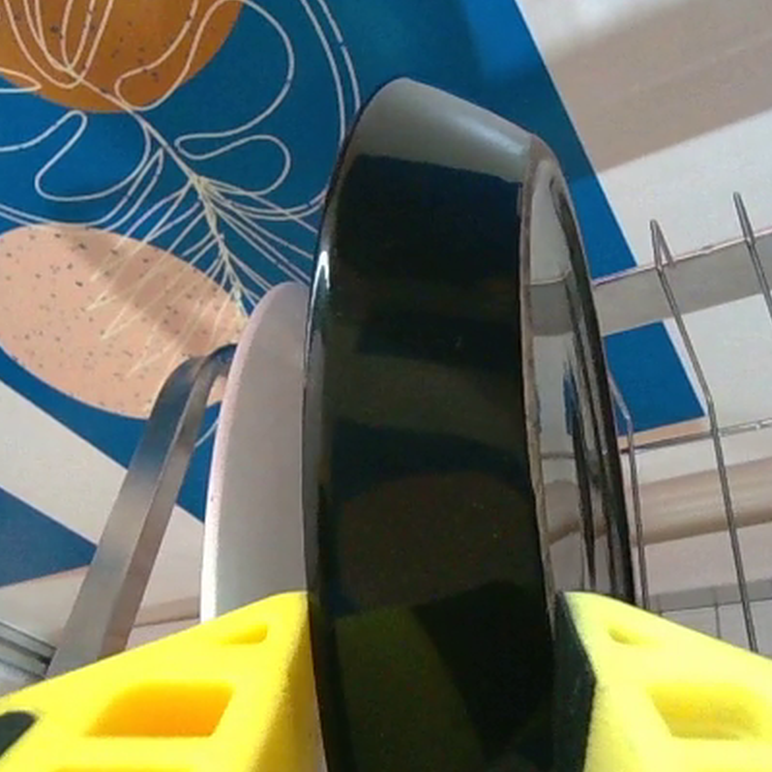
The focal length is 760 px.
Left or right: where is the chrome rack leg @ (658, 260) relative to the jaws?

right

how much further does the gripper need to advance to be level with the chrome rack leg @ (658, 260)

7.6 in

